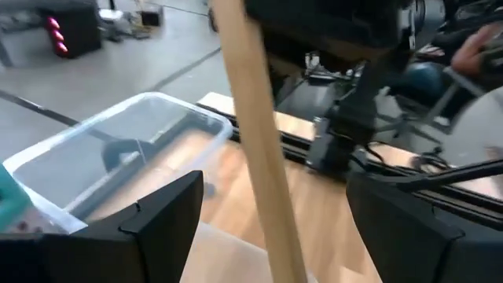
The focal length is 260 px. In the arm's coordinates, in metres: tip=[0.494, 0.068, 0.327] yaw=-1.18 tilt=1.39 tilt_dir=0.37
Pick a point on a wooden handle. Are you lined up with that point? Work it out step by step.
Wooden handle: pixel (259, 141)
Spot straight below the gripper: (274, 200)
Error right in the image ≈ -0.008 m
Error up in the image ≈ 0.011 m
Image right, in the arm's axes = (cos(yaw), sin(yaw)) = (cos(-1.18), sin(-1.18)) = (0.381, -0.925)
Image up, in the arm's axes = (-sin(yaw), cos(yaw)) = (0.925, 0.381)
Move = error right × image right + error up × image up = -0.008 × (0.381, -0.925) + 0.011 × (0.925, 0.381) = (0.007, 0.012) m
New position = tip + move = (0.494, 0.068) + (0.007, 0.012) = (0.501, 0.080) m
Length of the move = √(0.007² + 0.012²) = 0.014 m
Lined up (within 0.02 m)? 0.014 < 0.02, so yes
